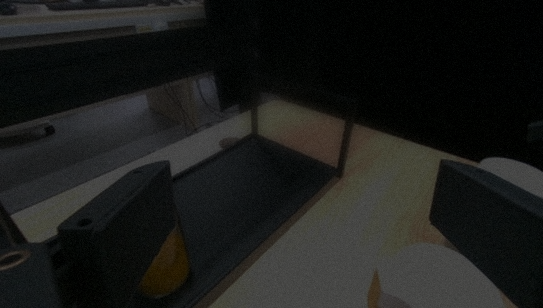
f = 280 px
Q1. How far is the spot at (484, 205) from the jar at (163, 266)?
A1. The segment joining the spot at (484, 205) and the jar at (163, 266) has a length of 11.0 inches.

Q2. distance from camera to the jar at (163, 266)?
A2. Measured from the camera, the jar at (163, 266) is 10.9 inches away.

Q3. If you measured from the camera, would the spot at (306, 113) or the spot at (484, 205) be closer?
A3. Of the spot at (306, 113) and the spot at (484, 205), the lower depth value goes to the spot at (484, 205).

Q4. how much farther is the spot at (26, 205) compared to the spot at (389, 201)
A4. The spot at (26, 205) is farther from the camera than the spot at (389, 201) by 32.8 inches.

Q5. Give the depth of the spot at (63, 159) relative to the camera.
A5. The camera sees the spot at (63, 159) at a depth of 62.6 inches.

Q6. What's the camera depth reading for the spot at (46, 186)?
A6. The range from the camera to the spot at (46, 186) is 54.6 inches.

